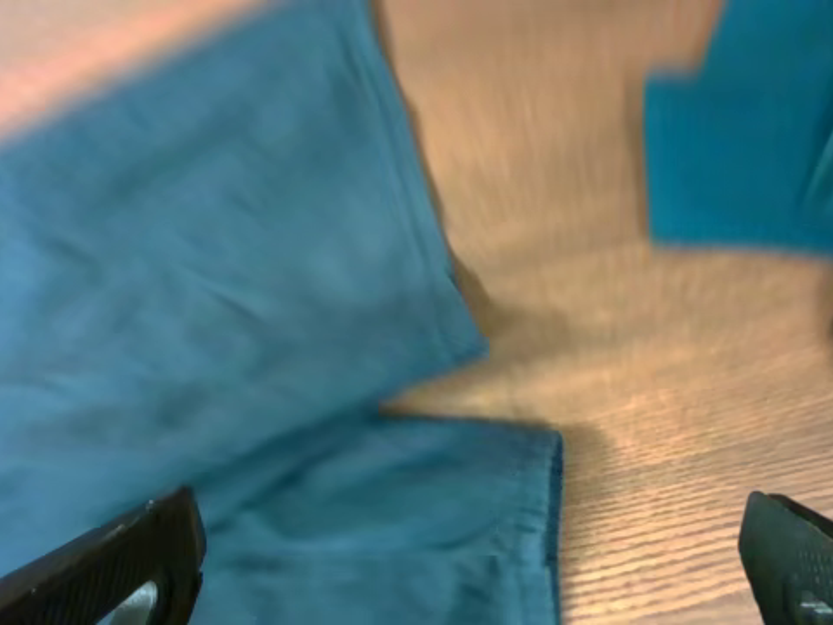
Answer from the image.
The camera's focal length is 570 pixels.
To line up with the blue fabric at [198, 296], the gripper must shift left.
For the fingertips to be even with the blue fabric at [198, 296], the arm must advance 187 mm.
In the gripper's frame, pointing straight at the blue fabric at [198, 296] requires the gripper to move down.
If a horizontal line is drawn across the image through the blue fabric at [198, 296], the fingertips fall below it.
